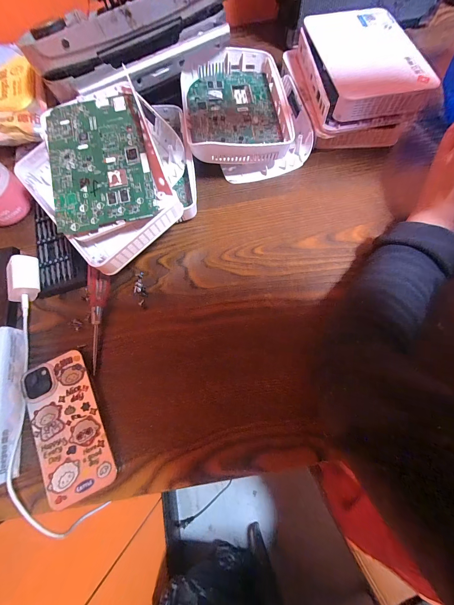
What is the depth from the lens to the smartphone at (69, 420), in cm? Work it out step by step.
Edge pixels: (45, 362), (86, 497)
True span across the line of sight ≈ 15.1 cm
Span in pixels = √((86 - 45)² + (497 - 362)²) = 141 px
Focal length ≈ 250 px
Distance = focal length × true span / span in pixels = 250 × 15.1 / 141 = 26.8 cm
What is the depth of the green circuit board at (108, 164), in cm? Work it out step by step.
Edge pixels: (84, 99), (108, 226)
True span across the line of sight ≈ 14.2 cm
Span in pixels = √((108 - 84)² + (226 - 99)²) = 129 px
Distance = focal length × true span / span in pixels = 250 × 14.2 / 129 = 27.5 cm
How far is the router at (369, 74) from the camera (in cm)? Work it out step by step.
Edge pixels: (305, 78), (439, 79)
True span across the line of sight ≈ 17.4 cm
Span in pixels = √((439 - 305)² + (79 - 78)²) = 134 px
Distance = focal length × true span / span in pixels = 250 × 17.4 / 134 = 32.5 cm
